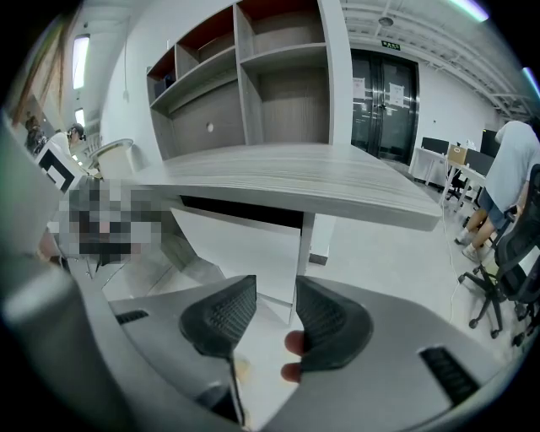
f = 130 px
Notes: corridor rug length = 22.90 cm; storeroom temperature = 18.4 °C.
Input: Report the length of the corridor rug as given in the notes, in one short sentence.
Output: The corridor rug is 22.90 cm long.
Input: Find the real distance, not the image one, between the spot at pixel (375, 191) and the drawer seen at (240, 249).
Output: Around 150 mm
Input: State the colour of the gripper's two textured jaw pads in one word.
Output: Black
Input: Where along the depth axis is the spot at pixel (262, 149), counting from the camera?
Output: Around 249 mm
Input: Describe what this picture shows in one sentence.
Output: A fisheye view from behind a gripper shows a desk with open shelves above it in a bright indoor room, with people and office chairs off to the sides.
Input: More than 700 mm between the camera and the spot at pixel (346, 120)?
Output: Nope
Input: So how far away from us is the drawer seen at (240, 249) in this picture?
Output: Around 157 mm
